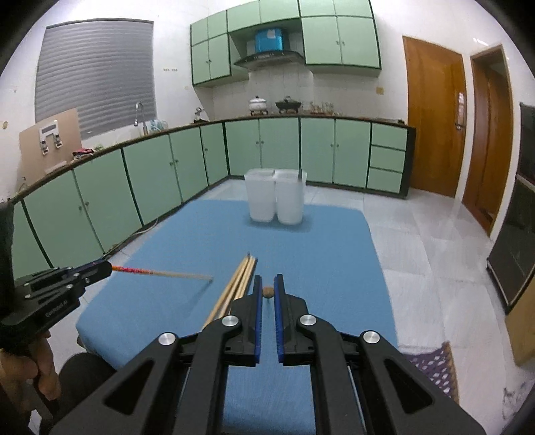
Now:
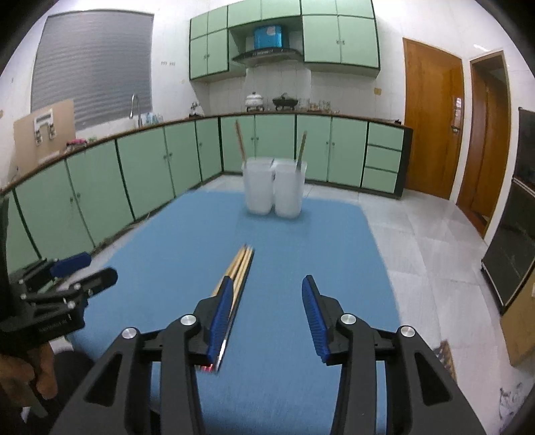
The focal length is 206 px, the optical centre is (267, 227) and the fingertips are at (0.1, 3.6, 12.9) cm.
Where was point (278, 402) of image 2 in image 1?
[275, 398]
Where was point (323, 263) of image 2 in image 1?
[325, 268]
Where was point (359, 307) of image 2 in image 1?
[355, 311]
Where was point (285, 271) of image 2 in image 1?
[286, 278]
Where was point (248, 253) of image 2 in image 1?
[251, 263]
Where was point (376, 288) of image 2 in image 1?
[372, 293]
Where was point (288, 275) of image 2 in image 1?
[291, 281]
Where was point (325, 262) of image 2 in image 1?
[327, 267]
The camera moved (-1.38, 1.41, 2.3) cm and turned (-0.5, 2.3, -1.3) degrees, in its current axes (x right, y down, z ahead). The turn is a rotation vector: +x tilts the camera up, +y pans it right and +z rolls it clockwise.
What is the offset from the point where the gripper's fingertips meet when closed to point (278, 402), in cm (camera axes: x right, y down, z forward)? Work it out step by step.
Same point in image 1: (275, 398)
Lens distortion: too large to triangulate
Estimated depth ≈ 16.3 cm
Right of the camera ≈ 1.2 cm
Down from the camera ≈ 19.1 cm
Offset = (right, down, depth) − fingertips = (1.2, 19.1, 16.3) − (0.1, 3.6, 12.9) = (1.1, 15.5, 3.4) cm
If I closed now, would that point be between the fingertips? no
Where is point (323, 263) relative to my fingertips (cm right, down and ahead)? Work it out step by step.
Same point in image 1: (325, 268)
Lens distortion: small
Corrected for the turn = (325, 268) rotated by (0.5, -2.3, 1.3) degrees = (315, 267)
Shift in x = 315 − 323 = -8 px, too small to triangulate
Estimated depth ≈ 36.4 cm
Right of the camera ≈ 10.3 cm
Down from the camera ≈ 6.6 cm
Offset = (right, down, depth) − fingertips = (10.3, 6.6, 36.4) − (0.1, 3.6, 12.9) = (10.2, 3.0, 23.5) cm
If I closed now, would that point be between the fingertips? no
